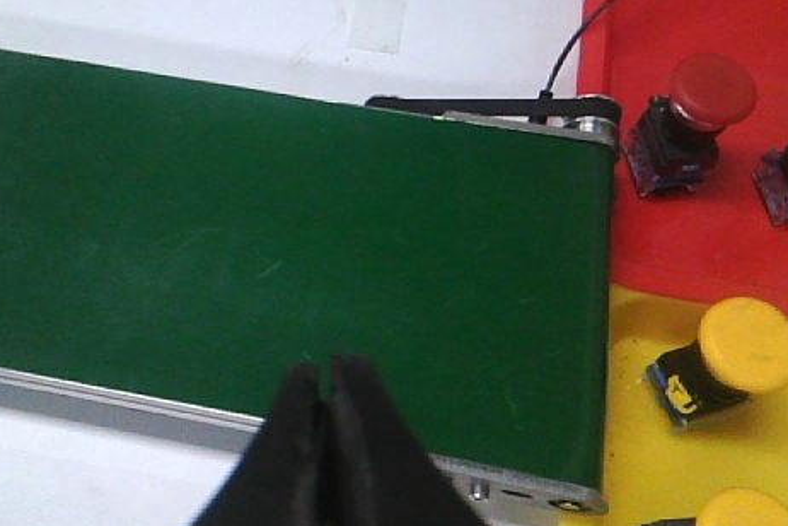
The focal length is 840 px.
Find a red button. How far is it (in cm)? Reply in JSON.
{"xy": [712, 89], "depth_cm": 37.2}
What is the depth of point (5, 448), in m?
0.378
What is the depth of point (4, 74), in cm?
38.9
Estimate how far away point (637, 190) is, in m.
0.431
